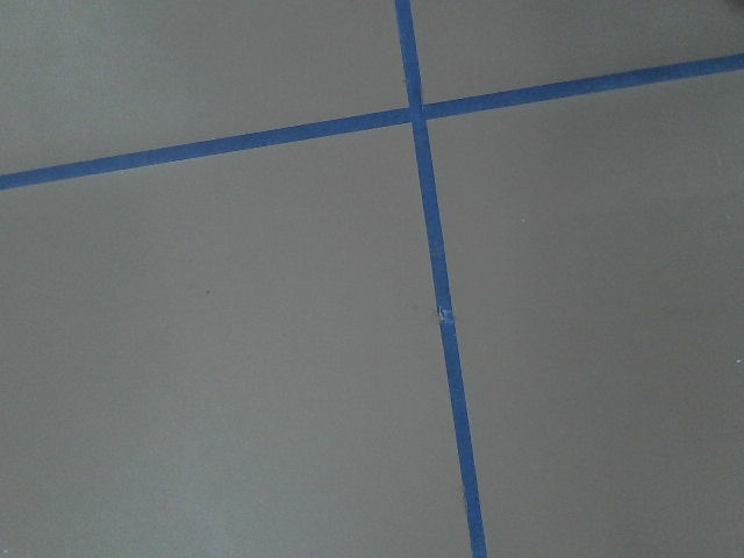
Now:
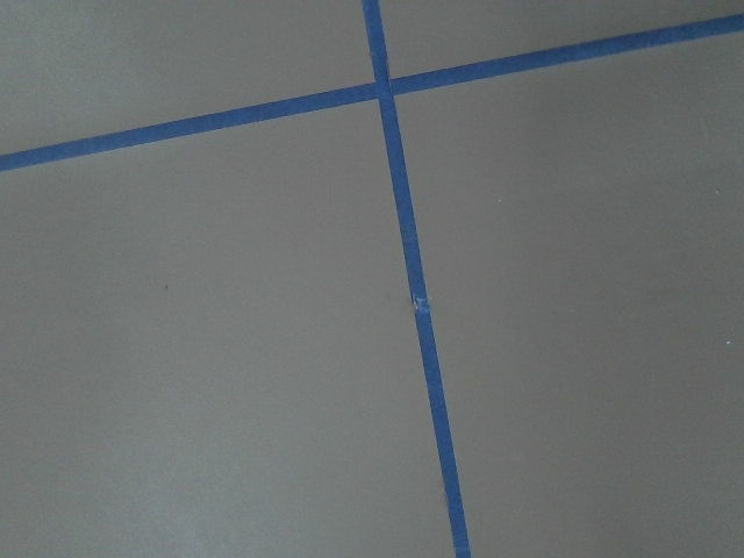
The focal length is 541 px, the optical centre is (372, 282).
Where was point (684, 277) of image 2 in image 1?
[697, 296]
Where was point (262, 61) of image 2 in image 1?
[304, 85]
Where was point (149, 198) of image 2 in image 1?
[194, 209]
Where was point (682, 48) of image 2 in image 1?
[698, 82]
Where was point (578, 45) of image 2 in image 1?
[600, 78]
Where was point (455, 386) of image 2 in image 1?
[476, 394]
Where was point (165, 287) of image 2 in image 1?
[206, 293]
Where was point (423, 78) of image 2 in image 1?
[454, 104]
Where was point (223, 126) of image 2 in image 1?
[266, 144]
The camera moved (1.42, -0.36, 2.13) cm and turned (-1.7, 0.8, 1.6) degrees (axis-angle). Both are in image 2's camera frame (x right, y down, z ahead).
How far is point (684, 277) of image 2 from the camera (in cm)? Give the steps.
Match in image 1: (697, 296)
Lens distortion: small
Without the rotation = (697, 296) rotated by (1.7, -0.8, -1.6) degrees = (687, 271)
Parallax in y = 271 − 277 = -6 px, too small to triangulate
Depth by eye ≈ 33.8 cm
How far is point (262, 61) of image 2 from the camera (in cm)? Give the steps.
Match in image 1: (304, 85)
Lens distortion: small
Without the rotation = (304, 85) rotated by (1.7, -0.8, -1.6) degrees = (290, 68)
Parallax in x = 290 − 262 = 28 px
Pixels from centre = 290 − 372 = -82 px
Depth = (focal length × move right − pixels from centre × move ahead) / parallax = (541 × 1.42 − (-82) × 2.13) / 28 = (768.22 − (-174.66)) / 28 = 942.88 / 28 = 33.7 cm
